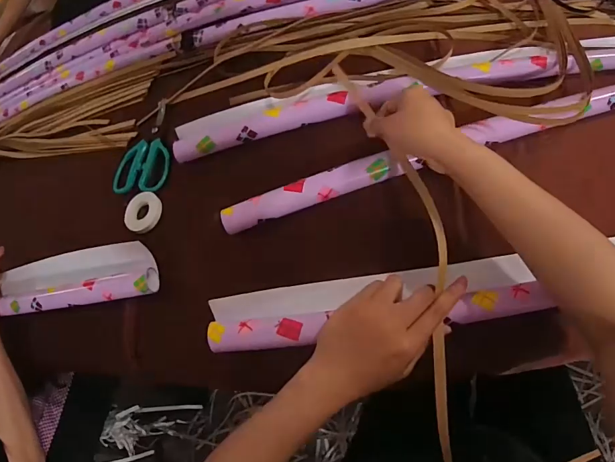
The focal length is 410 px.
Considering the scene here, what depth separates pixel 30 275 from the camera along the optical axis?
1.711 feet

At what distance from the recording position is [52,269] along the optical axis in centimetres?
50.4

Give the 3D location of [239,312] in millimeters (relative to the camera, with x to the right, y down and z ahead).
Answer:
(-68, 79, 396)

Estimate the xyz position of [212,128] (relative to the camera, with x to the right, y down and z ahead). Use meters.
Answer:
(-0.121, -0.126, 0.497)

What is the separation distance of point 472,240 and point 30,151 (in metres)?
0.75

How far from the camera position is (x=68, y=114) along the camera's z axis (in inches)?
25.60

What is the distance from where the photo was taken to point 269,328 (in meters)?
0.38

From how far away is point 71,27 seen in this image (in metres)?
0.80

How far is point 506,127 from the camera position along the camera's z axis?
404 mm

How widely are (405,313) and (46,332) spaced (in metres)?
0.60

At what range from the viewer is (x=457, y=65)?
453 mm

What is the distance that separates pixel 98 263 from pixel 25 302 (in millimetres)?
161

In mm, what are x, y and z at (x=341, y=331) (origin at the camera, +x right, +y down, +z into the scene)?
(28, 86, 345)

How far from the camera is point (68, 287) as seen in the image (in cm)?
47.2

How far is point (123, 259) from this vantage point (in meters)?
0.46
